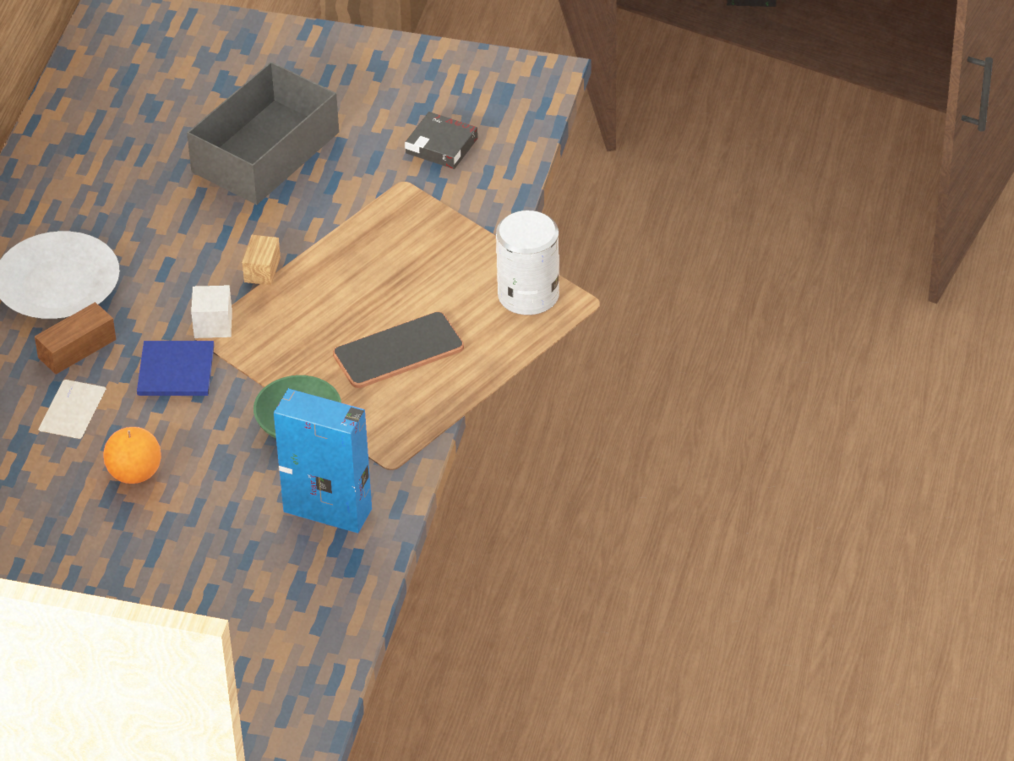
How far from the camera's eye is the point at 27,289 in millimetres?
4134

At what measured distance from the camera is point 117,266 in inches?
162.85

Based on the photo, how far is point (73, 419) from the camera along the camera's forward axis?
398.4cm

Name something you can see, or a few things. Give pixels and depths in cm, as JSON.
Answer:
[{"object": "box", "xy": [323, 460], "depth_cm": 378.4}, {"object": "plate", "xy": [57, 274], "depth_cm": 415.2}]

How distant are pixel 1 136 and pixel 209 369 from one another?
1.746 ft

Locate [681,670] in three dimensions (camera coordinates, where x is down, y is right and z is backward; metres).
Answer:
(0.387, 0.232, -4.526)

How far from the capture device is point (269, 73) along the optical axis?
4333mm

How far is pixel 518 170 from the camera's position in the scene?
4.273 m

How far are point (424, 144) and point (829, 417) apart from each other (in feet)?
2.859

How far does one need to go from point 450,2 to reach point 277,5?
0.922 feet

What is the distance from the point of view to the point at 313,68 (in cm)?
441.8

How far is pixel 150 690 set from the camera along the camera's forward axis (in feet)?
10.158

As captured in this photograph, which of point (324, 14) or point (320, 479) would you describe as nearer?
point (320, 479)

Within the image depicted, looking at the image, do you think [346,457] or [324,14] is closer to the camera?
[346,457]

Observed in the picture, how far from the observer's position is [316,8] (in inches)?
216.52

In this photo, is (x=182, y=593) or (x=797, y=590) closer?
(x=182, y=593)

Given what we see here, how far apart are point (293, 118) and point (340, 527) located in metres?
0.704

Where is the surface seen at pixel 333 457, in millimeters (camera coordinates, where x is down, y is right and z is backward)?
(85, -193, -3773)
